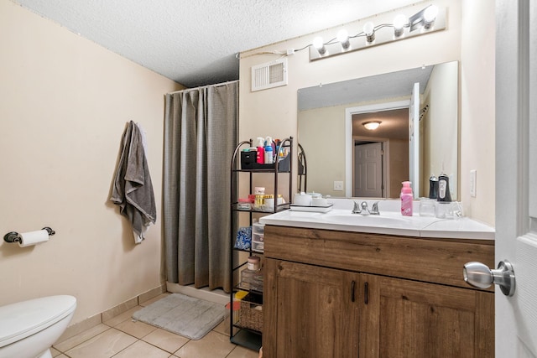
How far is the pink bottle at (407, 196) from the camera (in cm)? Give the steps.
Opposite edges: (406, 181), (406, 216)
Real size ≈ 21.0 cm
Apparent size = 216 - 181 = 35 px
Focal length ≈ 240 px
Distance = focal length × real size / apparent size = 240 × 21.0 / 35 = 144.0 cm
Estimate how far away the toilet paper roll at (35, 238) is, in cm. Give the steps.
Opposite edges: (18, 243), (49, 237)
Real size ≈ 20.4 cm
Apparent size = √((49 - 18)² + (243 - 237)²) = 32 px
Distance = focal length × real size / apparent size = 240 × 20.4 / 32 = 153.0 cm
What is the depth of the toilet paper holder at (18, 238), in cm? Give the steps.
Opposite edges: (3, 239), (55, 231)
Real size ≈ 32.8 cm
Apparent size = √((55 - 3)² + (239 - 231)²) = 53 px
Distance = focal length × real size / apparent size = 240 × 32.8 / 53 = 148.5 cm
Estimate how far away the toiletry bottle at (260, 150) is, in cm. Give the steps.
Opposite edges: (260, 137), (260, 164)
Real size ≈ 19.9 cm
Apparent size = 164 - 137 = 27 px
Distance = focal length × real size / apparent size = 240 × 19.9 / 27 = 176.9 cm
